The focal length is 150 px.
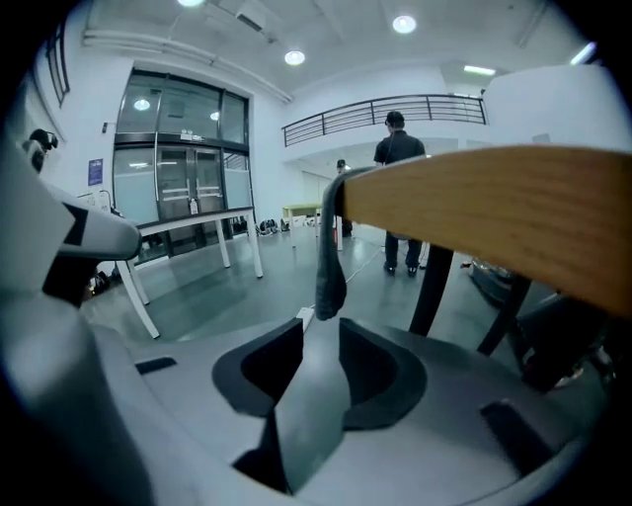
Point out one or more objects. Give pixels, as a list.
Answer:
- dark table leg [430,287]

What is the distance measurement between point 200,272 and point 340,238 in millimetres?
2073

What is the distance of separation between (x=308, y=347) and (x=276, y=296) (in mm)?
589

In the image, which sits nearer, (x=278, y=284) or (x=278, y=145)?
(x=278, y=284)

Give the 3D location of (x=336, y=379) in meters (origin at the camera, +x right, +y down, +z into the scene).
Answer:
(0.077, 0.587, 0.527)

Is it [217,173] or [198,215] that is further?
[217,173]

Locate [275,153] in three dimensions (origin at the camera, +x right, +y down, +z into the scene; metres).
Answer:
(-1.466, -3.139, 4.423)

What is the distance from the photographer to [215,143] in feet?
9.60

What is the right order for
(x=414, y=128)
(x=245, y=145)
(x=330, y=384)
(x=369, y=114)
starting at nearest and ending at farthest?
(x=330, y=384), (x=414, y=128), (x=369, y=114), (x=245, y=145)

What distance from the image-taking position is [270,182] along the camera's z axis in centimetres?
444.9

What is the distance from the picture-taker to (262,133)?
3.80 m

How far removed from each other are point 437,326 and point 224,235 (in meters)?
4.57

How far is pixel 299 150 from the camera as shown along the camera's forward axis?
14.409ft

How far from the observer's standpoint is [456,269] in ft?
4.55

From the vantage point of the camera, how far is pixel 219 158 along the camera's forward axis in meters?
3.16

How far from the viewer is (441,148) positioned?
9.879 ft

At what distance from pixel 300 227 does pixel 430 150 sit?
15.631 ft

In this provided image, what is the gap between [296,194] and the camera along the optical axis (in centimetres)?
569.1
